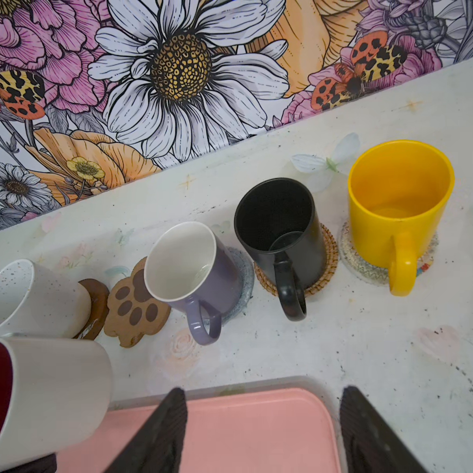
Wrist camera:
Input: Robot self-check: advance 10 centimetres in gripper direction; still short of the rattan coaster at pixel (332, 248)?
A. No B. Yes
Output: B
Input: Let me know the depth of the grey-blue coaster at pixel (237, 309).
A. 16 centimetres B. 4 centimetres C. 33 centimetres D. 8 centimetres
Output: C
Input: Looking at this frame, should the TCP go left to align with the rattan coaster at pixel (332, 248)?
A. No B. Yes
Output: A
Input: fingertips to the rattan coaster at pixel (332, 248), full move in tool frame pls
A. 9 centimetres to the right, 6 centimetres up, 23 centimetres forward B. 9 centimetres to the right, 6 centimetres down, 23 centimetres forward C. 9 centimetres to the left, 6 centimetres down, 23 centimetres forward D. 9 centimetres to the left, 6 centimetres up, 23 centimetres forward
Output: B
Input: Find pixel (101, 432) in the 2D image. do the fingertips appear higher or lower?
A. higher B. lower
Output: A
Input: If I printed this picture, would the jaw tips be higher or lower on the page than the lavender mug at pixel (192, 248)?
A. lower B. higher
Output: A
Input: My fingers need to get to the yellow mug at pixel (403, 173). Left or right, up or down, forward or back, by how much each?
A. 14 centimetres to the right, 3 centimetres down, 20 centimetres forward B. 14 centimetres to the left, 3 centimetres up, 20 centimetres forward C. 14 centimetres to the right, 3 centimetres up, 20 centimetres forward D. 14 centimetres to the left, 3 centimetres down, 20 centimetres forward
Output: C
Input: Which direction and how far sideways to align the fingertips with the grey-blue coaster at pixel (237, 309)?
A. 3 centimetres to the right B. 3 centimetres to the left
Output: B
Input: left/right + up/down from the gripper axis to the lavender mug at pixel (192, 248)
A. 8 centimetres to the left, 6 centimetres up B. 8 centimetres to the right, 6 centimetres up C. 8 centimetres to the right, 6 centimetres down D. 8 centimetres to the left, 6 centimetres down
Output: D
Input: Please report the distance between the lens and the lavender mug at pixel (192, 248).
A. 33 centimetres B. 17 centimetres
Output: A
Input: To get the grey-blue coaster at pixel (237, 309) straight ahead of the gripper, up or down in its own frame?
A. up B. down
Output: B
